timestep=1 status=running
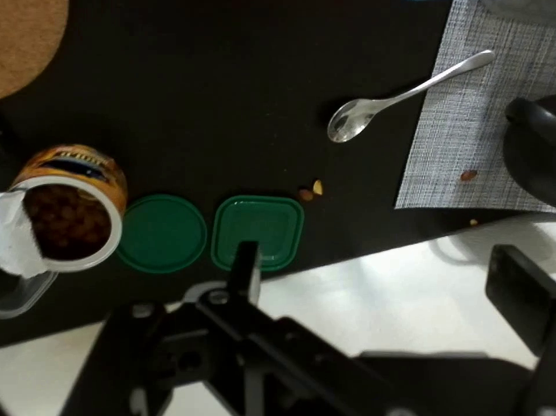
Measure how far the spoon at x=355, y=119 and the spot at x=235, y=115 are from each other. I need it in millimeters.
about 106 mm

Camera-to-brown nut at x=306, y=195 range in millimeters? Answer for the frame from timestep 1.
about 427 mm

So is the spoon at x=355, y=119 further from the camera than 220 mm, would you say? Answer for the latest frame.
yep

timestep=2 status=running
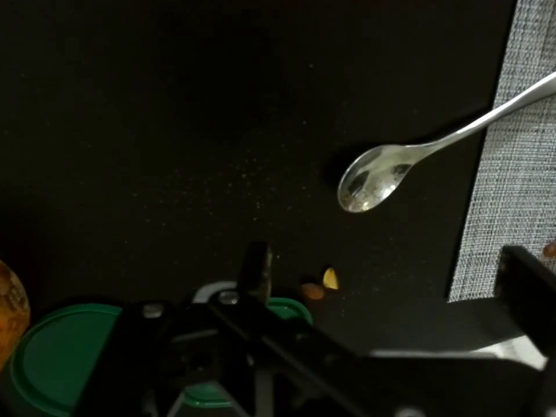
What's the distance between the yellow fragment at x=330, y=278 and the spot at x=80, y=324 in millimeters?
about 156 mm

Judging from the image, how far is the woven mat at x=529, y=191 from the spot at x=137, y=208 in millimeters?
about 252 mm

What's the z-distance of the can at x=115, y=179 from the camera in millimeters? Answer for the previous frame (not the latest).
about 352 mm

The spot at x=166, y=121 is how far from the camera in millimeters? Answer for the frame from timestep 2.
about 225 mm

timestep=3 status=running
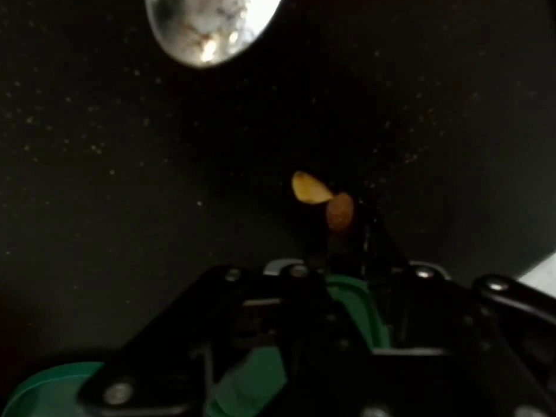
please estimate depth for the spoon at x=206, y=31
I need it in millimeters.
about 103 mm

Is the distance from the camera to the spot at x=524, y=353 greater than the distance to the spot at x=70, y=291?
nope

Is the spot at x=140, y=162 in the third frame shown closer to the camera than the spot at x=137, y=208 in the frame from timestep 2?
yep

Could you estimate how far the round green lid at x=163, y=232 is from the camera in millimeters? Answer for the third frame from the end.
about 417 mm

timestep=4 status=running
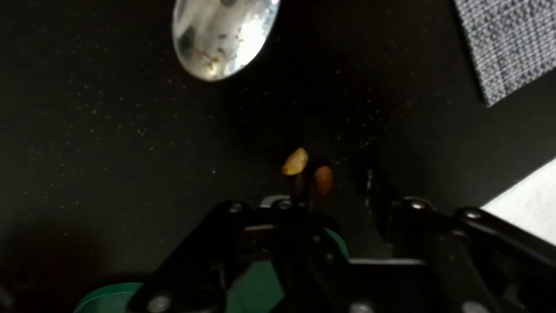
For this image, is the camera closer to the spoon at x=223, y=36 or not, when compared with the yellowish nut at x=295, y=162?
yep

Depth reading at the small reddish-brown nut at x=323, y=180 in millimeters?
about 163 mm

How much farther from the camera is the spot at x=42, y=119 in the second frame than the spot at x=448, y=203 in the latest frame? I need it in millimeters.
33 mm

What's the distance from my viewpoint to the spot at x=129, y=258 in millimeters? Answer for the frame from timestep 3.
about 162 mm

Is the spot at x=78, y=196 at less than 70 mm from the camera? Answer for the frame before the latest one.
nope

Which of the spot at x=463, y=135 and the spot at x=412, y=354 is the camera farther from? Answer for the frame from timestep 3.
the spot at x=463, y=135

